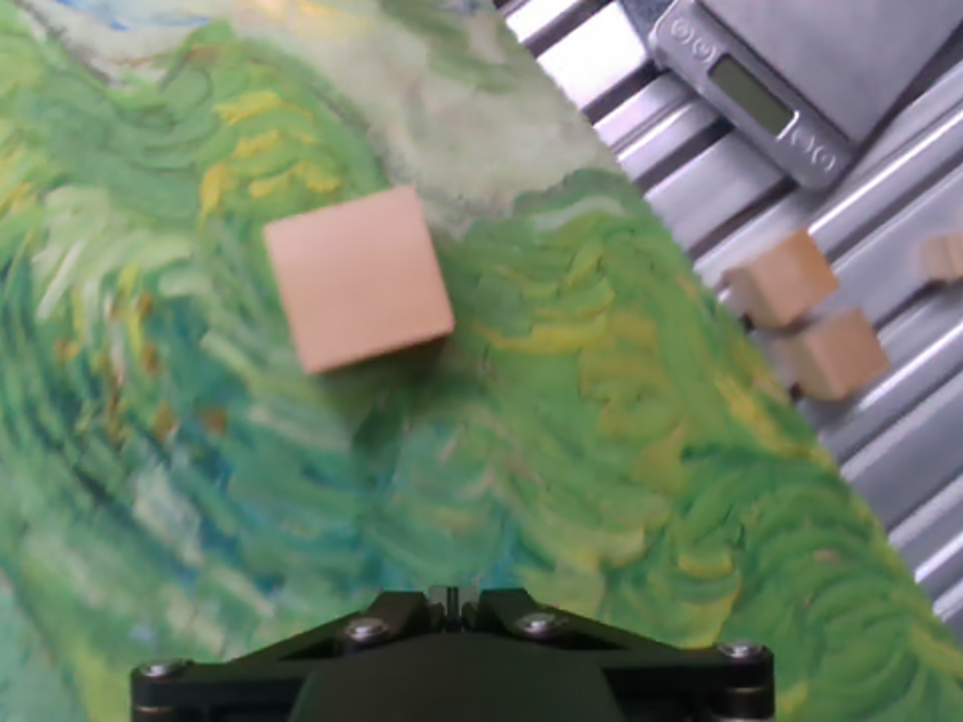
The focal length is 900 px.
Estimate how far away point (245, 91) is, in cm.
39.8
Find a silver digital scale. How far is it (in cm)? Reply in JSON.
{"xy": [805, 67], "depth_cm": 39.8}
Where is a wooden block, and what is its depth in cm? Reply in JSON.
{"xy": [781, 283], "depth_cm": 38.8}
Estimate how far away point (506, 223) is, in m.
0.406
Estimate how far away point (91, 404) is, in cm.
39.2
